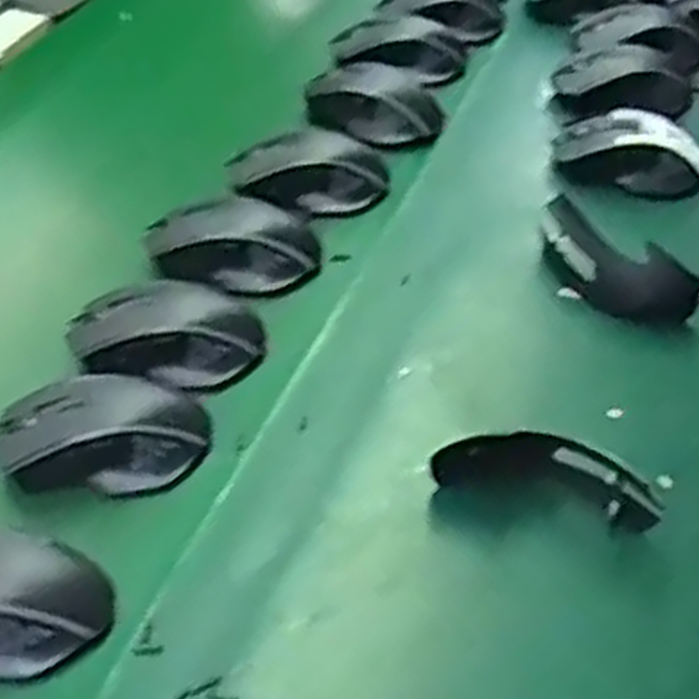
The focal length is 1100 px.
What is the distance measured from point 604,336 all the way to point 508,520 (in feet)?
0.62

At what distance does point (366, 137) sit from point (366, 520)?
388 millimetres

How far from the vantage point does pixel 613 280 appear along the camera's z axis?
0.71 m

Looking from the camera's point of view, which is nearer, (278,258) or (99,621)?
(99,621)

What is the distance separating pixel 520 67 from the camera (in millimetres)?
974

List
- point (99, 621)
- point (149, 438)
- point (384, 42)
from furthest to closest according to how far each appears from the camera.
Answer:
point (384, 42)
point (149, 438)
point (99, 621)

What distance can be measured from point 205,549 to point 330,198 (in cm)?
32.4

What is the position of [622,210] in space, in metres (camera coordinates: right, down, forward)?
(0.200, -0.102, 0.802)

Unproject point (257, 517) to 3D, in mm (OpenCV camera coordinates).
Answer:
(-49, 90, 588)

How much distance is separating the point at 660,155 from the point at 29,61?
55.4cm

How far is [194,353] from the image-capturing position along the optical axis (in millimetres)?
677

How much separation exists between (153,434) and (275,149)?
11.26 inches

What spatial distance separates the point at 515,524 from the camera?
573 millimetres

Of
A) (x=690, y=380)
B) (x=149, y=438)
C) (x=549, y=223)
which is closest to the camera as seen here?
(x=149, y=438)

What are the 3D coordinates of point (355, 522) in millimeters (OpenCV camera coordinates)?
(3, 95, 600)

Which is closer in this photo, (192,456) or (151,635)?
(151,635)

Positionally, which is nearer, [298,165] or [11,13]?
[298,165]

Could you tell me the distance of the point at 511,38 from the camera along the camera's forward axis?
101.1 cm

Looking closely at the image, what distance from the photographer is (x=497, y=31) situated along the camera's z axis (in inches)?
39.01

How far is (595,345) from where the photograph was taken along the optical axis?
2.324ft

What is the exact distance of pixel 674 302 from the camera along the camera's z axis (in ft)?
2.29

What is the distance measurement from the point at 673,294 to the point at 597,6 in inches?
15.10

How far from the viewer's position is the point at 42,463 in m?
0.60
